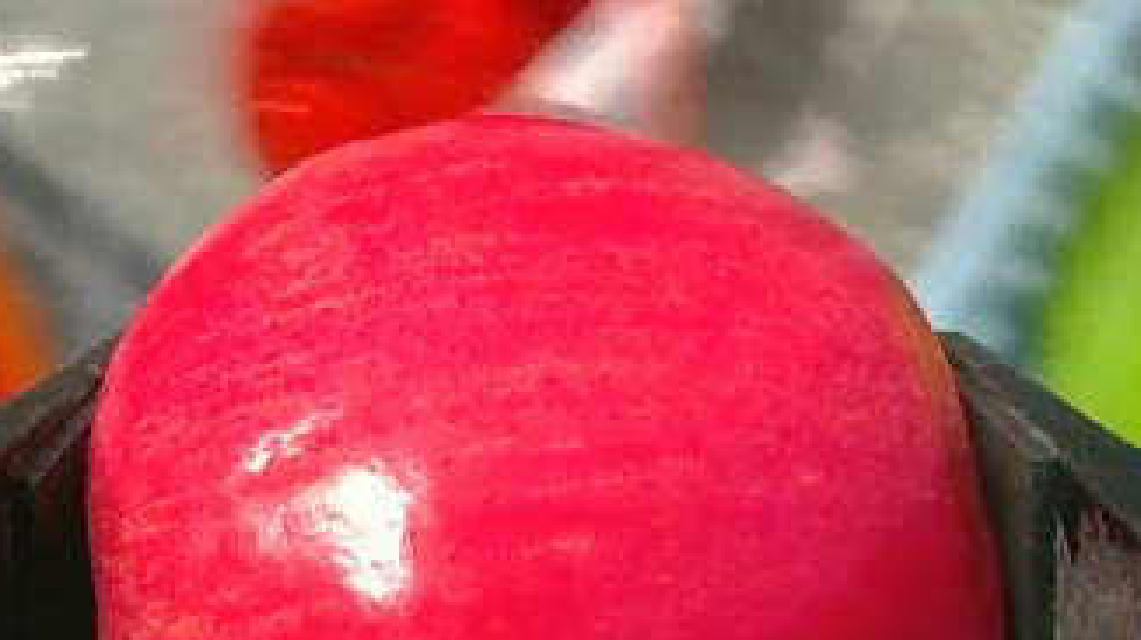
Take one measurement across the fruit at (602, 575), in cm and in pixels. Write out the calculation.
Actual size ≈ 6.7 cm
Edges: (96, 575), (995, 575)
Apparent size = 995 - 96 = 899 px
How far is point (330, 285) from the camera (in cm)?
9.6
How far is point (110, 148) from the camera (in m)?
0.451
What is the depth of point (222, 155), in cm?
43.1
